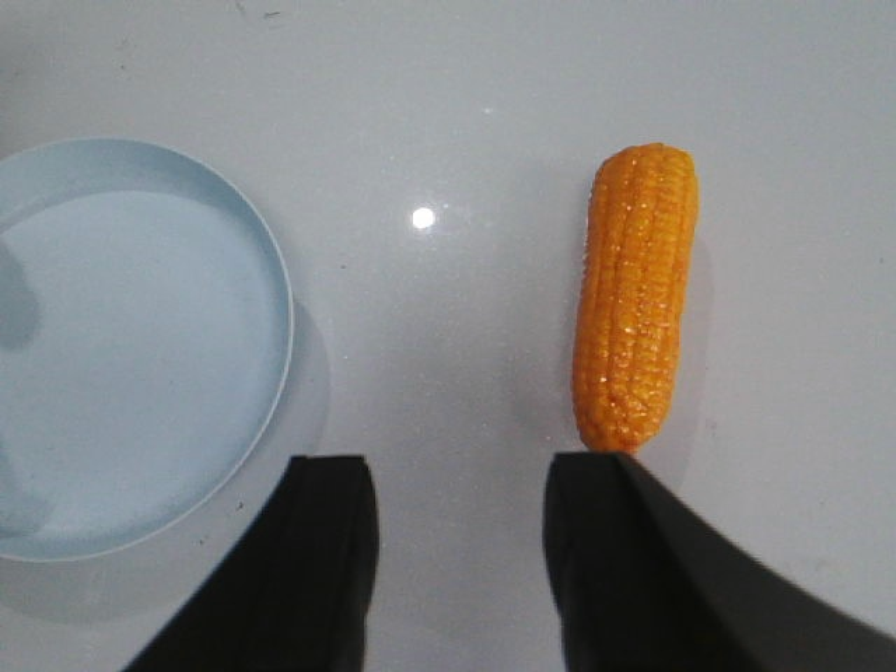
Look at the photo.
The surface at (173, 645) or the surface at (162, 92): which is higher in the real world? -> The surface at (173, 645) is higher.
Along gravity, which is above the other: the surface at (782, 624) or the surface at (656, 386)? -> The surface at (782, 624) is higher.
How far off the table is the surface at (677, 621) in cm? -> Its height is 20.1 centimetres.
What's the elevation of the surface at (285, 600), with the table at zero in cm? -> It's 20.7 centimetres up.
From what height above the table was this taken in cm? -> It's 29.0 centimetres up.
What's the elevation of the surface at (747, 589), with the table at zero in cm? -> It's 20.3 centimetres up.
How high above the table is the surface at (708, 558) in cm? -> It's 19.9 centimetres up.
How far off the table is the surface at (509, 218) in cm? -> Its height is 0.0 centimetres.
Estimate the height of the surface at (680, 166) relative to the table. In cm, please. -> It's 4.2 centimetres up.
